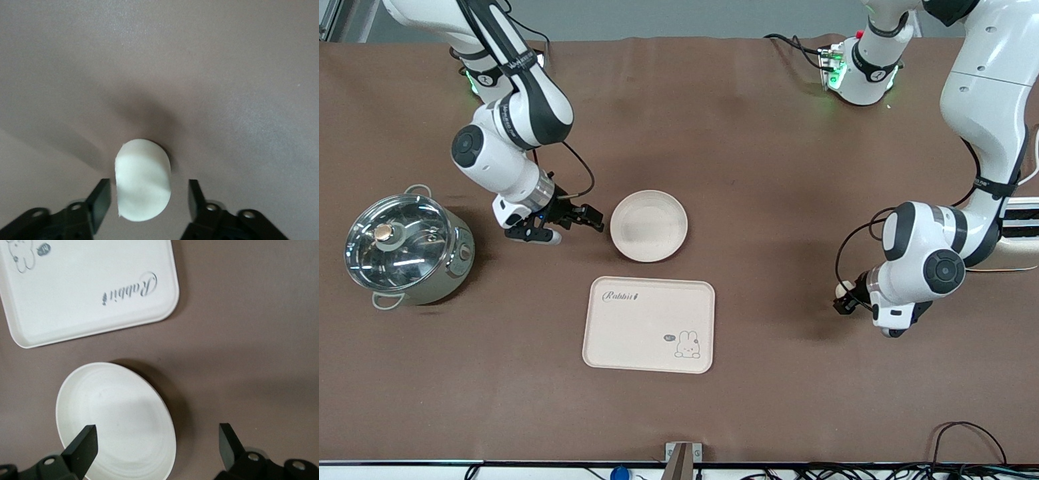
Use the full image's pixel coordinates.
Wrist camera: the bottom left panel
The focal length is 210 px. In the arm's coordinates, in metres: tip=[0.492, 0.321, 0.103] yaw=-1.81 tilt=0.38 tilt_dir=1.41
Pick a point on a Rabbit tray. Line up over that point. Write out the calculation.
Rabbit tray: at (86, 287)
Where the gripper would land: (193, 388)
Offset right in the picture ~ -0.156 m
Offset up in the picture ~ 0.133 m
Picture right, in the arm's axes = (cos(yaw), sin(yaw)) = (cos(-1.81), sin(-1.81)) = (-0.237, -0.972)
Picture up, in the arm's axes = (-sin(yaw), cos(yaw)) = (0.972, -0.237)
Move = offset right * picture right + offset up * picture up = -0.156 * (-0.237, -0.972) + 0.133 * (0.972, -0.237) = (0.166, 0.120) m
Target = tip + move = (0.492, 0.321) + (0.166, 0.120) = (0.658, 0.441) m
Length of the move = sqrt(0.166**2 + 0.120**2) = 0.205 m
Lined up already (within 0.02 m)? 0.205 >= 0.02, so no
